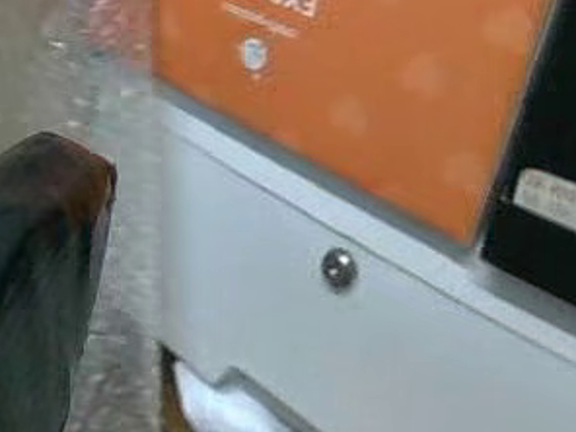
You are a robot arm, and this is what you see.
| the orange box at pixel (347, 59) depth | 369mm |
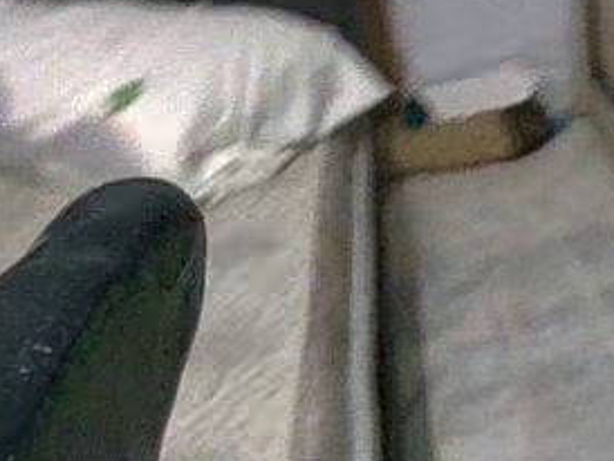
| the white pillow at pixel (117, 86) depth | 982mm |
